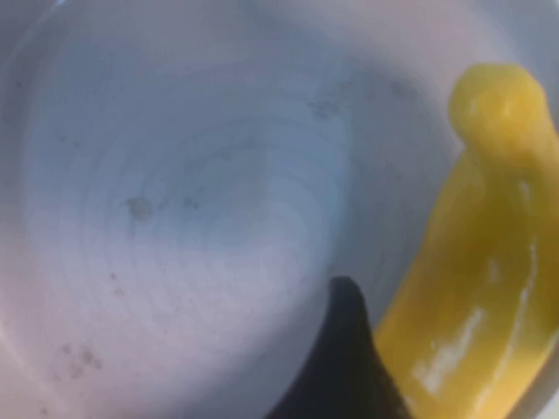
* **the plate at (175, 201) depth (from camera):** 0.159 m.
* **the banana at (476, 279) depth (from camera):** 0.132 m.
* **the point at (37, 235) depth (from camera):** 0.160 m.
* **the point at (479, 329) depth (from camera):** 0.130 m.
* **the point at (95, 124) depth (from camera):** 0.152 m.
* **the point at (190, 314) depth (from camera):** 0.169 m.
